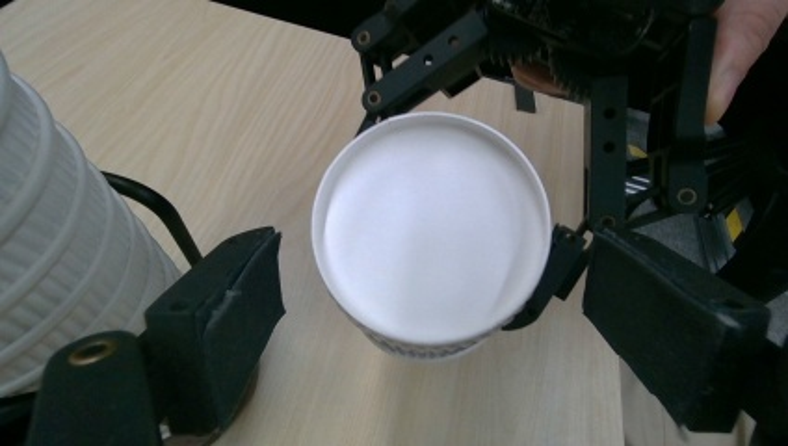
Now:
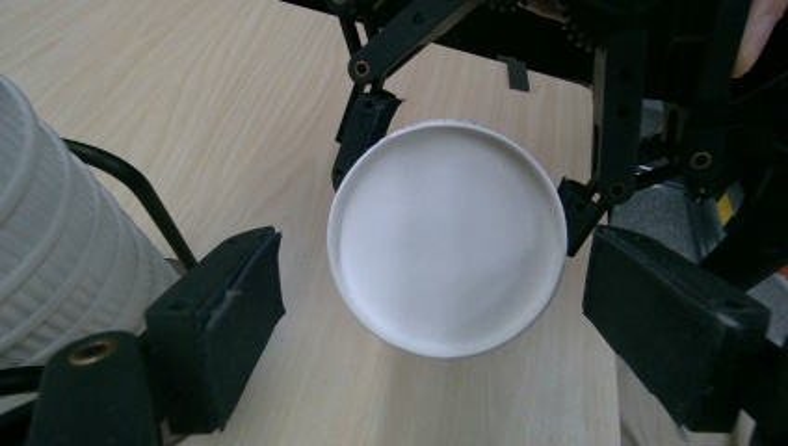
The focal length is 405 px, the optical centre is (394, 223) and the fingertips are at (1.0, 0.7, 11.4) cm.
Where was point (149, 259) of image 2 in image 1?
[161, 266]
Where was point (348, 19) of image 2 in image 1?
[368, 60]
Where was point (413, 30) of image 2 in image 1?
[423, 69]
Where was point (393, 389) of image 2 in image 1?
[400, 407]
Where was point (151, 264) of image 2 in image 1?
[163, 272]
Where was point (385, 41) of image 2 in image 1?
[398, 77]
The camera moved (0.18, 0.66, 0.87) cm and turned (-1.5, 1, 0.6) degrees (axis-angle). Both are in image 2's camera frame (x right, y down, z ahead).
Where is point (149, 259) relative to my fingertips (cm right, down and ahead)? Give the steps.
Same point in image 1: (161, 266)
Lens distortion: small
Corrected for the turn = (161, 266) rotated by (1.5, -1, -0.6) degrees = (153, 258)
Disparity in x = 153 - 149 = 4 px, too small to triangulate
Estimated depth ~ 15.4 cm
Right of the camera = (x - centre x) * depth / focal length = (149 - 394) * 15.4 / 405 = -9.3 cm
Down from the camera = (y - centre y) * depth / focal length = (259 - 223) * 15.4 / 405 = 1.4 cm
From the fingertips = (right, down, depth) - fingertips = (-9.3, 1.4, 15.4) - (1.0, 0.7, 11.4) = (-10.3, 0.7, 4.0) cm
If I closed now, would that point be between the fingertips? no
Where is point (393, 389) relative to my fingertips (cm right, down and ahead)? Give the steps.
Same point in image 1: (400, 407)
Lens distortion: small
Corrected for the turn = (400, 407) rotated by (1.5, -1, -0.6) degrees = (395, 394)
Disparity in y = 394 - 389 = 5 px, too small to triangulate
Estimated depth ~ 23.3 cm
Right of the camera = (x - centre x) * depth / focal length = (393 - 394) * 23.3 / 405 = -0.1 cm
Down from the camera = (y - centre y) * depth / focal length = (389 - 223) * 23.3 / 405 = 9.6 cm
From the fingertips = (right, down, depth) - fingertips = (-0.1, 9.6, 23.3) - (1.0, 0.7, 11.4) = (-1.1, 8.9, 11.9) cm
If I closed now, would that point be between the fingertips? no
